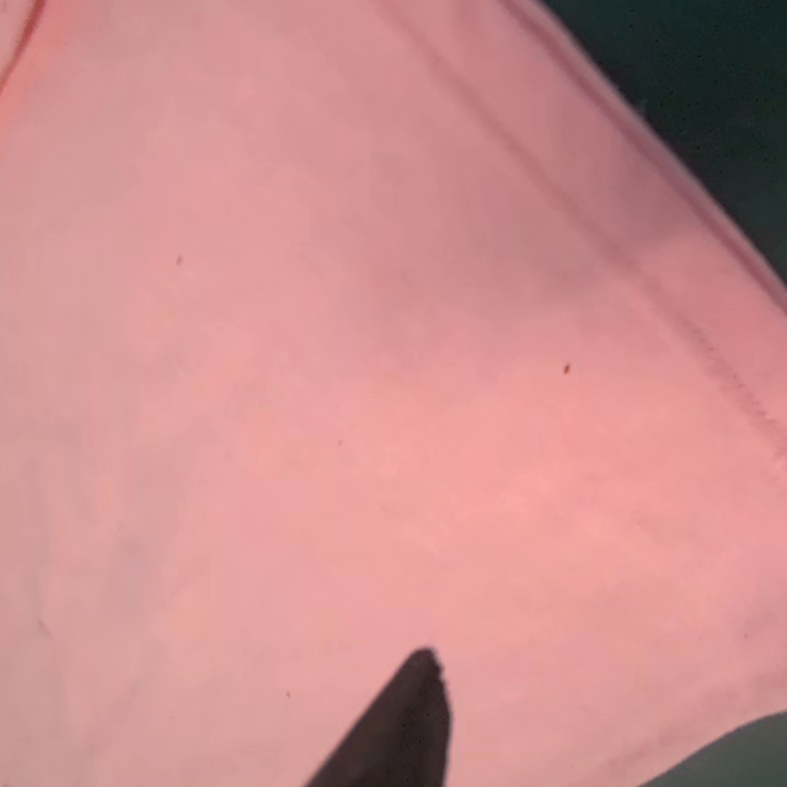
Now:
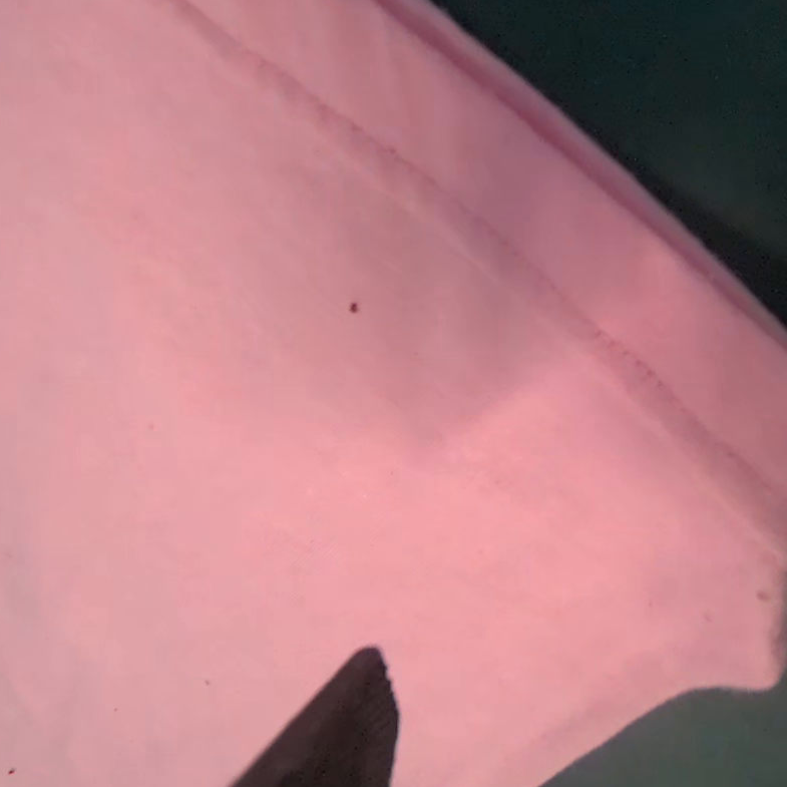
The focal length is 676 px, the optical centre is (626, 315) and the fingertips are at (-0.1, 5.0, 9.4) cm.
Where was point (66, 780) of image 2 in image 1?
out of view
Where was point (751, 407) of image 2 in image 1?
out of view
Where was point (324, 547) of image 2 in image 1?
[462, 567]
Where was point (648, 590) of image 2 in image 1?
[746, 624]
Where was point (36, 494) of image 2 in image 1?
[192, 492]
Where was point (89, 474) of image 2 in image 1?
[257, 479]
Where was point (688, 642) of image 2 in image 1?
[777, 669]
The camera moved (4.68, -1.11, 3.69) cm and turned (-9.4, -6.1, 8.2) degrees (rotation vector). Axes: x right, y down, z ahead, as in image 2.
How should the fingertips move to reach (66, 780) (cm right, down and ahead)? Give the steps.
Match in image 1: out of view, so can't triangulate
Depth by eye ≈ 21.3 cm
Right of the camera ≈ -17.7 cm
Down from the camera ≈ 13.8 cm
Offset = (right, down, depth) − fingertips = (-17.7, 13.8, 21.3) − (-0.1, 5.0, 9.4) = (-17.6, 8.8, 11.9) cm
Between the fingers? no
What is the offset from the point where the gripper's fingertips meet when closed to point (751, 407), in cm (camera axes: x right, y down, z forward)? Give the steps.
Match in image 1: out of view, so can't triangulate
Depth by eye ≈ 10.1 cm
Right of the camera = (x − centre x) × depth ÷ focal length = (751 − 626) × 10.1 ÷ 676 = 1.9 cm
Down from the camera = (y − centre y) × depth ÷ focal length = (407 − 315) × 10.1 ÷ 676 = 1.4 cm
Offset = (right, down, depth) − fingertips = (1.9, 1.4, 10.1) − (-0.1, 5.0, 9.4) = (2.0, -3.6, 0.7) cm
Between the fingers? no
